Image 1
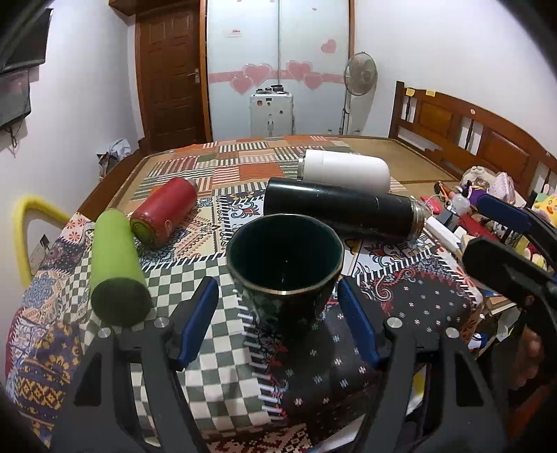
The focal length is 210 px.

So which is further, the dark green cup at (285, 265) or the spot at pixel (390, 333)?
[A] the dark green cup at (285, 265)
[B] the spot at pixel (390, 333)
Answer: A
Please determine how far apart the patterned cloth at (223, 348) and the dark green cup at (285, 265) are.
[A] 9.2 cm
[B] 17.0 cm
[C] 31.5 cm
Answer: A
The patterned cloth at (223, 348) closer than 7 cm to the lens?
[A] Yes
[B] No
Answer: B
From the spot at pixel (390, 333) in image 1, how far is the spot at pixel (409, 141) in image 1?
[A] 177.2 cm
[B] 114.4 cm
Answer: A
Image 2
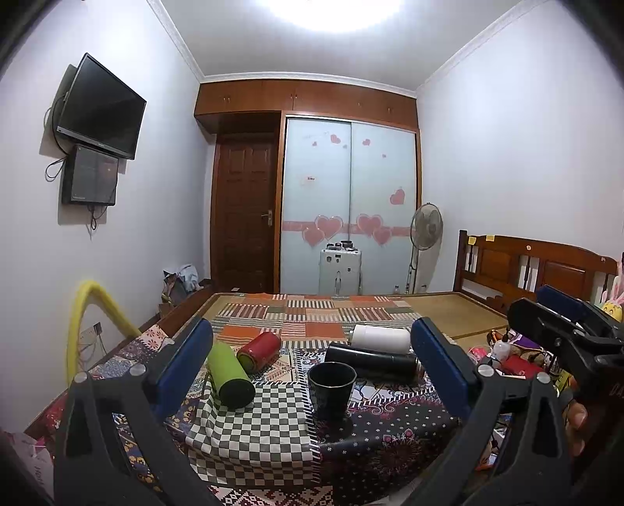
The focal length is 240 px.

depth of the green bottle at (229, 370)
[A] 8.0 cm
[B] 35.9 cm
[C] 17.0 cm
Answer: B
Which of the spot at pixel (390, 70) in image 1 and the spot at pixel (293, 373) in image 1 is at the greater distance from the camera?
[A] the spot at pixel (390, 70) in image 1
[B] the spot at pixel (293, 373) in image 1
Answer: A
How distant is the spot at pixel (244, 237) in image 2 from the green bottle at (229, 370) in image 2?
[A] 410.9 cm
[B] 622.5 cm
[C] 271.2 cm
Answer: C
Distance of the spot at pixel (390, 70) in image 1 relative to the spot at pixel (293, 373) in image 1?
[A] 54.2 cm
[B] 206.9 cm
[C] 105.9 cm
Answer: B
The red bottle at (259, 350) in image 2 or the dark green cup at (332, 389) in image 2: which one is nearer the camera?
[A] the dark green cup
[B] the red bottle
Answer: A
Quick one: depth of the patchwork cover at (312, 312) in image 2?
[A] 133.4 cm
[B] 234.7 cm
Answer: A
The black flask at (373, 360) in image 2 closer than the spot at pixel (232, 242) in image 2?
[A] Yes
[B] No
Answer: A
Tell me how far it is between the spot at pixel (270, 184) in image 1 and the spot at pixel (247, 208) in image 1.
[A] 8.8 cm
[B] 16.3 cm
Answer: A
